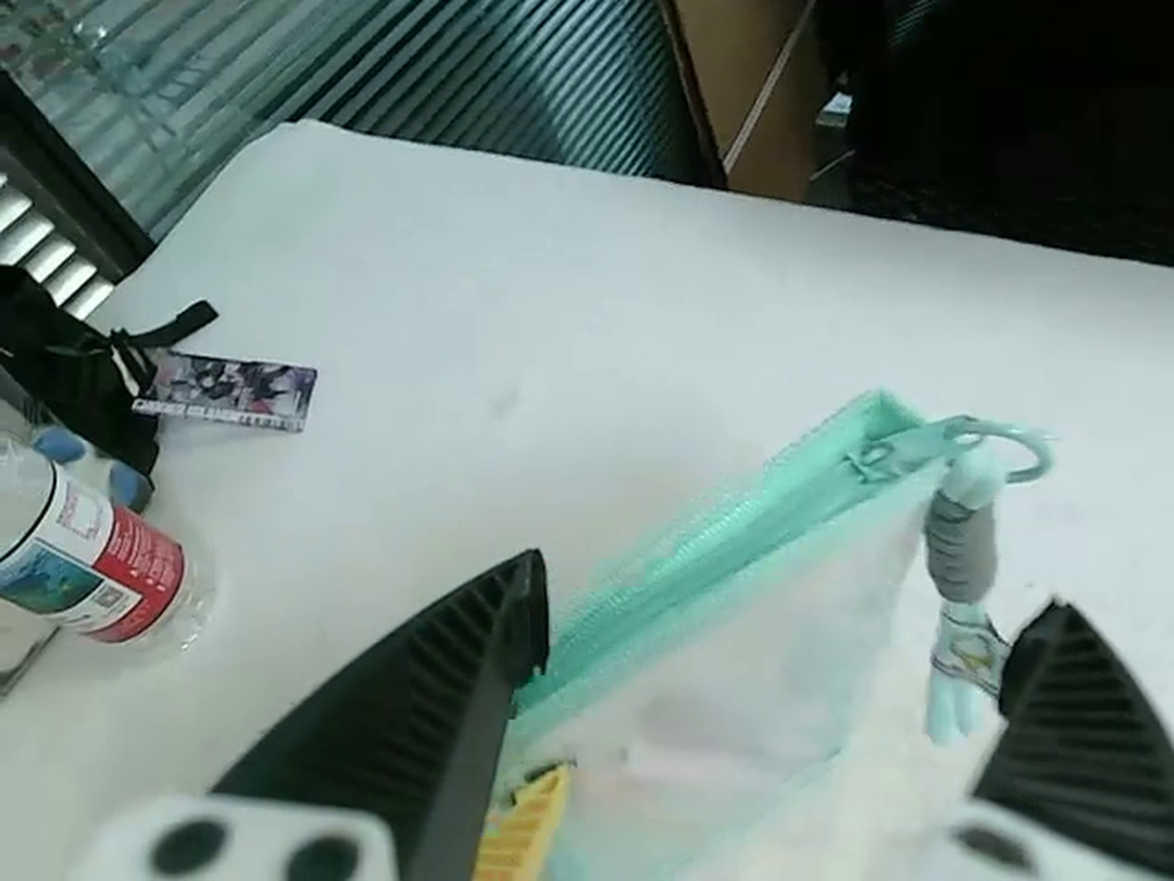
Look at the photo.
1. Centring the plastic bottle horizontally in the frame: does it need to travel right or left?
Right
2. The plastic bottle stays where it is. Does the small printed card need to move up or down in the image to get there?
Down
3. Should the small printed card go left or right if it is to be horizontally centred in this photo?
Right
